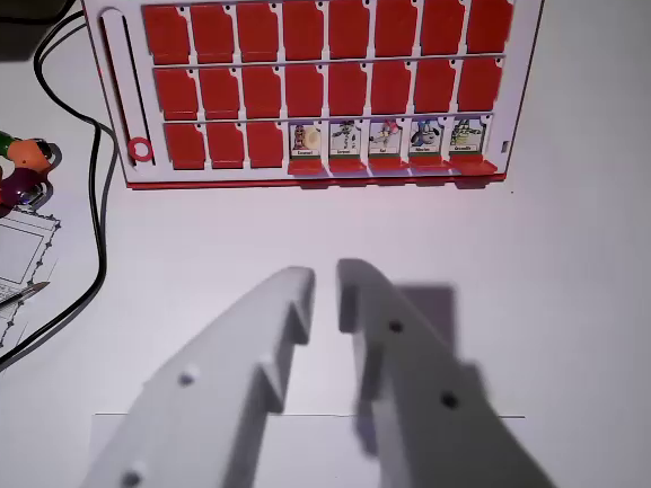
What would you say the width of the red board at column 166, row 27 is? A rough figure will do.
3 cm, roughly.
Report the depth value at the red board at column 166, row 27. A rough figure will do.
Its depth is about 27 cm.
